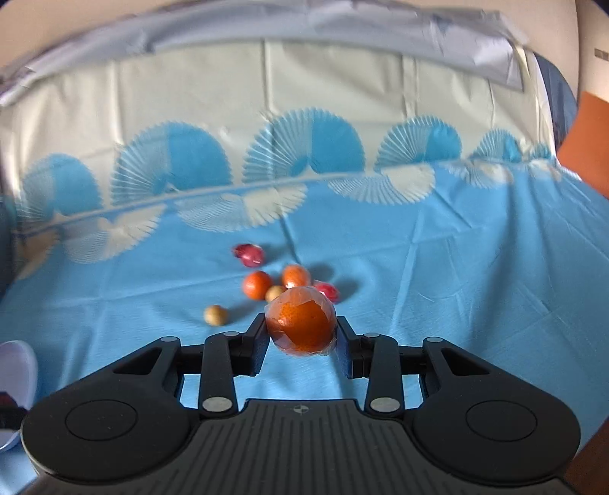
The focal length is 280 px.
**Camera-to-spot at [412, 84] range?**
54.3 cm

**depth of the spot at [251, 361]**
9.3 cm

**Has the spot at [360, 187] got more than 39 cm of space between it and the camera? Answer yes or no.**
Yes

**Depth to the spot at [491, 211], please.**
46.1 cm

